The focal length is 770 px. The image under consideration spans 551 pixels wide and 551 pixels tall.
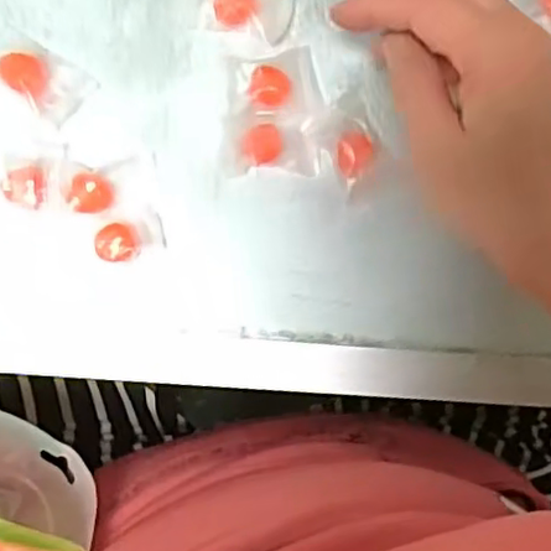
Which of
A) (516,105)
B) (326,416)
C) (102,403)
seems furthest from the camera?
(102,403)

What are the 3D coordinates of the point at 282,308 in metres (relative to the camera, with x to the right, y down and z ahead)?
(0.004, 0.017, 0.386)

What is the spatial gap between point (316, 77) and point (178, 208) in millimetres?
96

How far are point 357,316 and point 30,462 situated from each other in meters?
0.18

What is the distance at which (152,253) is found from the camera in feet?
1.24

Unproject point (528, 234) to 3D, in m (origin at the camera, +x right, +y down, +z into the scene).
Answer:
(0.097, -0.016, 0.294)

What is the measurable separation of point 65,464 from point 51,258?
105 mm

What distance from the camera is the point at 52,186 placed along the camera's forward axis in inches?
14.68

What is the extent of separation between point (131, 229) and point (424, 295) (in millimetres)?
149

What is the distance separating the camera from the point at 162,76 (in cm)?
38.7

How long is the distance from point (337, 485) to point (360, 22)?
0.20 metres

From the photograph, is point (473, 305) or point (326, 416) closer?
point (473, 305)

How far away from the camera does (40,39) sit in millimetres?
386

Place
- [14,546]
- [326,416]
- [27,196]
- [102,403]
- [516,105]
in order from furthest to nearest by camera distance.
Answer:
[102,403]
[326,416]
[27,196]
[14,546]
[516,105]

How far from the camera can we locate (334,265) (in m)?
0.39

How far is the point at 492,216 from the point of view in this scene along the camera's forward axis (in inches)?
11.72

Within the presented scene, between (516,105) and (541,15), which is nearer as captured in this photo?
(516,105)

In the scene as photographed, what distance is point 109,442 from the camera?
47.7cm

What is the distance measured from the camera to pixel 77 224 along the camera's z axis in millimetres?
374

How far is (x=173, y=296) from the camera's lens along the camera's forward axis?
1.244 feet

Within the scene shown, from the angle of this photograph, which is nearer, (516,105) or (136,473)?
(516,105)

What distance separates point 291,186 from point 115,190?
0.09 m

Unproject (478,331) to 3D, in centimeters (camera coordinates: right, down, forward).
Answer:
(10.2, 2.8, 38.4)
